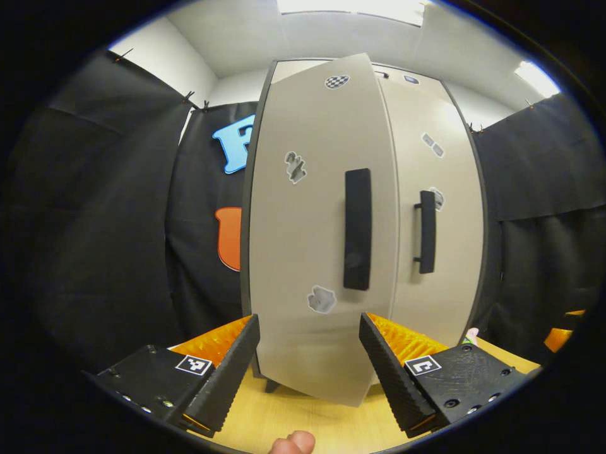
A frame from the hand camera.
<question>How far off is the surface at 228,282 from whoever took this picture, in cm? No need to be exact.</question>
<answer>Roughly 82 centimetres from the viewpoint.</answer>
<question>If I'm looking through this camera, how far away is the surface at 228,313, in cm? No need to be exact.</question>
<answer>Close to 81 centimetres.</answer>
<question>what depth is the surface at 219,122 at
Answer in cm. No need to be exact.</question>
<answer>Estimated at 87 centimetres.</answer>
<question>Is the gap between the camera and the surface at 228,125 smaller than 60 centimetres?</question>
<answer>no</answer>
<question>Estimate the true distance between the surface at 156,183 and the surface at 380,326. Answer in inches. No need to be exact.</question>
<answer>Estimated: 38 inches.</answer>
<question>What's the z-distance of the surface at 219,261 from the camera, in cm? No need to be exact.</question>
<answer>Somewhere near 82 centimetres.</answer>
